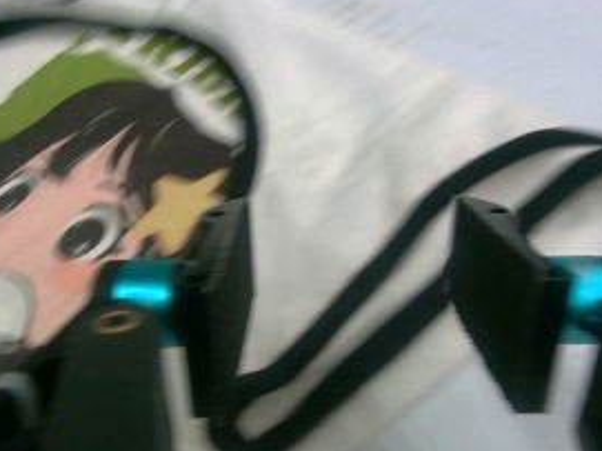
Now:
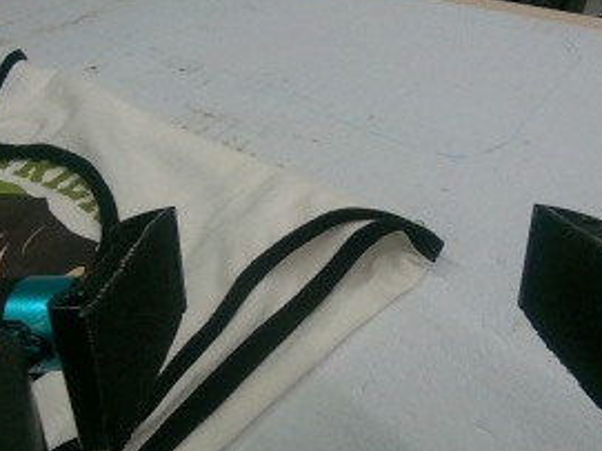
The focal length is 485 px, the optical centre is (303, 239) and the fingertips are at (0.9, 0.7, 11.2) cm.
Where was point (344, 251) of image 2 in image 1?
[559, 182]
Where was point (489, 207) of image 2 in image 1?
out of view
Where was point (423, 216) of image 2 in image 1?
out of view
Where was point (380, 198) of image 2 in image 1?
[585, 118]
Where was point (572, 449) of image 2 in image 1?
out of view
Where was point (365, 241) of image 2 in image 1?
[586, 172]
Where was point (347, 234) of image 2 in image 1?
[563, 161]
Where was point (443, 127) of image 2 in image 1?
out of view
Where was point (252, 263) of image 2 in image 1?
[433, 185]
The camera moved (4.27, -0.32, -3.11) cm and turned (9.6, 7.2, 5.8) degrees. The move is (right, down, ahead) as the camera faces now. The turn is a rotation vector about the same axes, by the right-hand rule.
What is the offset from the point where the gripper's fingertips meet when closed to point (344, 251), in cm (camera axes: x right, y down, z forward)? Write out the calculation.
Same point in image 1: (559, 182)
Lens distortion: small
Without the rotation = (559, 182) rotated by (-9.6, -7.2, -5.8) degrees = (481, 243)
Disparity in x = 481 - 344 = 137 px
Pixels from centre = 481 - 303 = 178 px
Depth = (focal length * move right - pixels from centre * move ahead) / disparity = (485 * 4.27 - 178 * (-3.11)) / 137 = (2070.95 - (-553.58)) / 137 = 2624.53 / 137 = 19.2 cm
Right of the camera = (x - centre x) * depth / focal length = (344 - 303) * 19.2 / 485 = 1.6 cm
Down from the camera = (y - centre y) * depth / focal length = (251 - 239) * 19.2 / 485 = 0.5 cm
Offset = (right, down, depth) - fingertips = (1.6, 0.5, 19.2) - (0.9, 0.7, 11.2) = (0.7, -0.2, 8.0) cm
Between the fingers? no
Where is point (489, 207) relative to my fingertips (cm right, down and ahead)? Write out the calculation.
Same point in image 1: out of view, so can't triangulate
Depth: about 22.1 cm
Right of the camera = (x - centre x) * depth / focal length = (489 - 303) * 22.1 / 485 = 8.5 cm
Down from the camera = (y - centre y) * depth / focal length = (207 - 239) * 22.1 / 485 = -1.5 cm
Offset = (right, down, depth) - fingertips = (8.5, -1.5, 22.1) - (0.9, 0.7, 11.2) = (7.6, -2.2, 10.9) cm
Between the fingers? no
